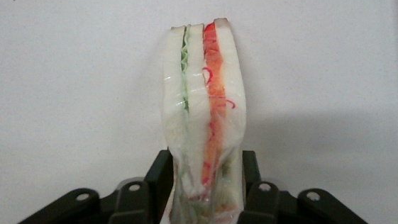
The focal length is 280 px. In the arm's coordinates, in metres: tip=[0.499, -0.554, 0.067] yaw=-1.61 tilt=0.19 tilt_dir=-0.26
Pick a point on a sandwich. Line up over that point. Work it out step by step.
Sandwich: pixel (203, 94)
Spot straight below the gripper: (208, 163)
Offset right in the picture: about -0.002 m
Offset up in the picture: about 0.042 m
Picture right, in the arm's axes = (cos(yaw), sin(yaw)) = (cos(-1.61), sin(-1.61)) = (-0.039, -0.999)
Picture up, in the arm's axes = (-sin(yaw), cos(yaw)) = (0.999, -0.039)
Move = offset right * picture right + offset up * picture up = -0.002 * (-0.039, -0.999) + 0.042 * (0.999, -0.039) = (0.042, 0.000) m
New position = tip + move = (0.499, -0.554) + (0.042, 0.000) = (0.541, -0.554) m
Distance to move = sqrt(0.042^2 + 0.000^2) = 0.042 m
Lined up before moving (within 0.02 m)? 0.042 >= 0.02, so no
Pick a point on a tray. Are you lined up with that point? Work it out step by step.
Tray: pixel (340, 44)
Spot straight below the gripper: (208, 163)
Offset right in the picture: about 0.109 m
Offset up in the picture: about 0.079 m
Picture right, in the arm's axes = (cos(yaw), sin(yaw)) = (cos(-1.61), sin(-1.61)) = (-0.039, -0.999)
Picture up, in the arm's axes = (-sin(yaw), cos(yaw)) = (0.999, -0.039)
Move = offset right * picture right + offset up * picture up = 0.109 * (-0.039, -0.999) + 0.079 * (0.999, -0.039) = (0.075, -0.112) m
New position = tip + move = (0.499, -0.554) + (0.075, -0.112) = (0.574, -0.666) m
Distance to move = sqrt(0.075^2 + (-0.112)^2) = 0.135 m
Lined up (within 0.02 m)? 0.135 >= 0.02, so no
